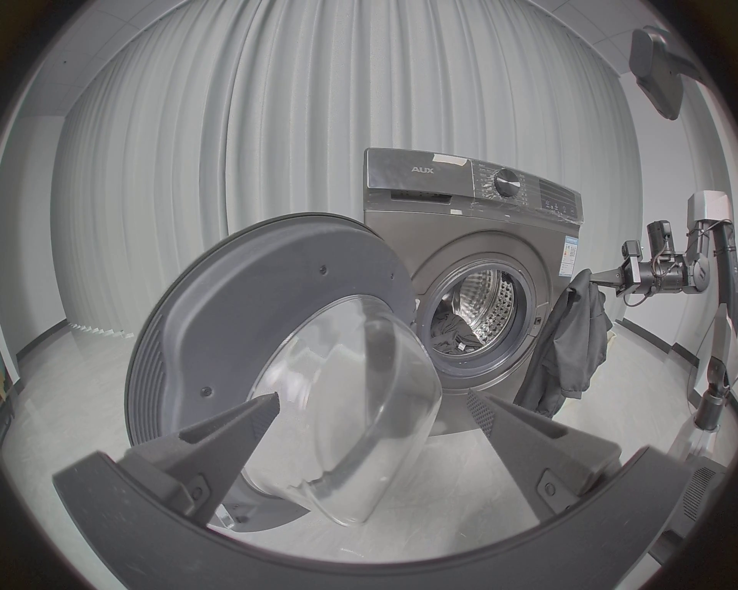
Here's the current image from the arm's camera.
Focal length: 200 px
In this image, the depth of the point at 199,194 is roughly 716 millimetres.
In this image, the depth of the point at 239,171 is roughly 724 millimetres.
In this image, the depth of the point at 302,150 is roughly 728 millimetres.
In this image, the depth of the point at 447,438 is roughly 587 millimetres.
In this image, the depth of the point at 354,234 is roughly 193 millimetres.
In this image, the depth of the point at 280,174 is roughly 756 millimetres.
